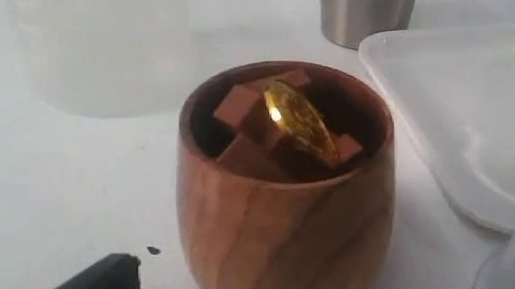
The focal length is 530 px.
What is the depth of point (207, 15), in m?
0.390
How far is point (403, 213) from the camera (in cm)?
24.2
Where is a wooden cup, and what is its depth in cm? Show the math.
Position in the image: (287, 255)
Opposite edges: (177, 196), (394, 196)
Apparent span = 394 - 177 = 217 px
True span: about 6.7 cm
Distance from the camera = focal length * true span / apparent span = 530 * 6.7 / 217 = 16.4 cm
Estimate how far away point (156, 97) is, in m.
0.300
